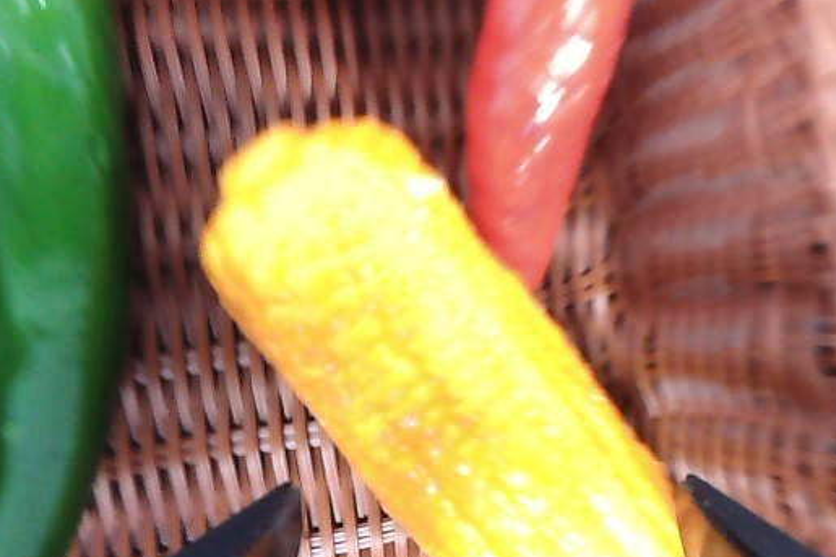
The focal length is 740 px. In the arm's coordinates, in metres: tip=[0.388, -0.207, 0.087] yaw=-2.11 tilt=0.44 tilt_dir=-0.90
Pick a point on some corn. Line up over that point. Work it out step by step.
Corn: at (447, 468)
Going straight down, the gripper lands at: (495, 495)
Offset right in the picture: about -0.009 m
Offset up in the picture: about 0.005 m
Picture right, in the arm's axes = (cos(yaw), sin(yaw)) = (cos(-2.11), sin(-2.11)) = (-0.513, -0.858)
Picture up, in the arm's axes = (-sin(yaw), cos(yaw)) = (0.858, -0.513)
Move = offset right * picture right + offset up * picture up = -0.009 * (-0.513, -0.858) + 0.005 * (0.858, -0.513) = (0.009, 0.005) m
New position = tip + move = (0.388, -0.207) + (0.009, 0.005) = (0.397, -0.202) m
Length of the move = sqrt(0.009^2 + 0.005^2) = 0.010 m
Already lined up (within 0.02 m)? 0.010 < 0.02, so yes
